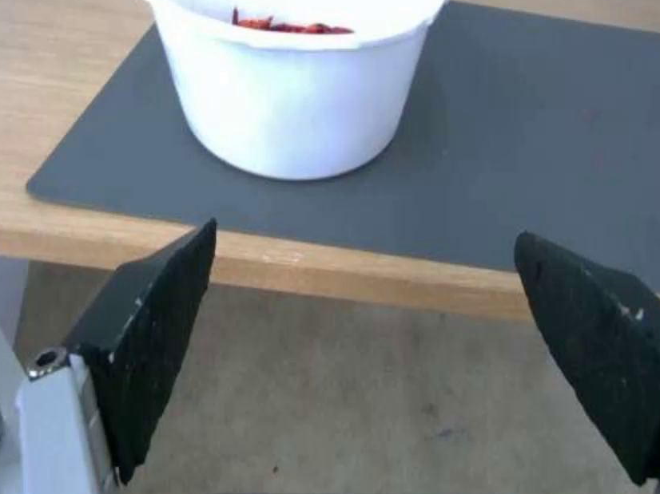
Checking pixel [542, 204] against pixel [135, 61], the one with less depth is pixel [542, 204].
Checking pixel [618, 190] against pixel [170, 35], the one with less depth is pixel [170, 35].
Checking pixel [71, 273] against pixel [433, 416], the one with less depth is pixel [433, 416].
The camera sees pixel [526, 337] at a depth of 1234 millimeters.
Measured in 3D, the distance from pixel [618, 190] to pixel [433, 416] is 831 millimeters.
